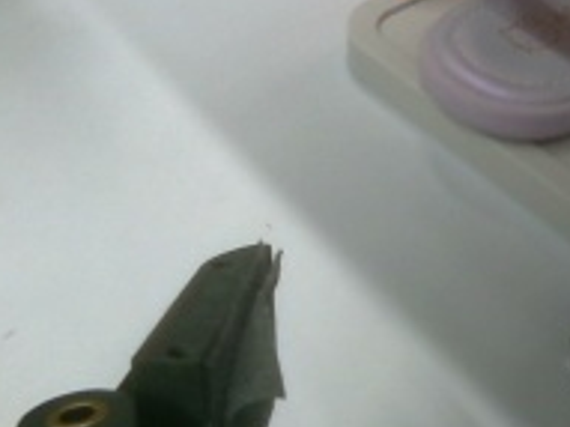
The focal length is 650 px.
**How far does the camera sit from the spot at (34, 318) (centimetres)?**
16.3 cm

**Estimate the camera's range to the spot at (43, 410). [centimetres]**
6.8 cm

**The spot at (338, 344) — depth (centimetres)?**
14.8 cm

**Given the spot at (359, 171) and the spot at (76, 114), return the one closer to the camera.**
The spot at (359, 171)

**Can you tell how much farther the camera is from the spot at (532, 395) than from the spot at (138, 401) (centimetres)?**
6.5 cm

